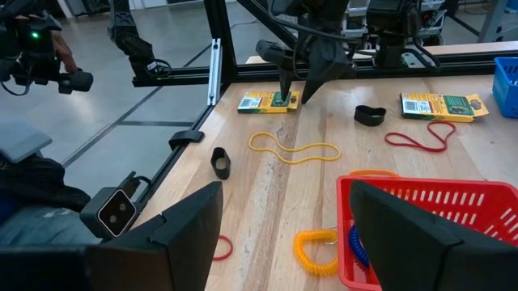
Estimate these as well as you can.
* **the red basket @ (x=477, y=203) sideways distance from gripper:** right by 19.8 centimetres
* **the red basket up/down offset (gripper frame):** down by 8.3 centimetres
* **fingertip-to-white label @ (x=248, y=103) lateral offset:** left by 3.4 centimetres
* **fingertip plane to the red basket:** 11.9 centimetres
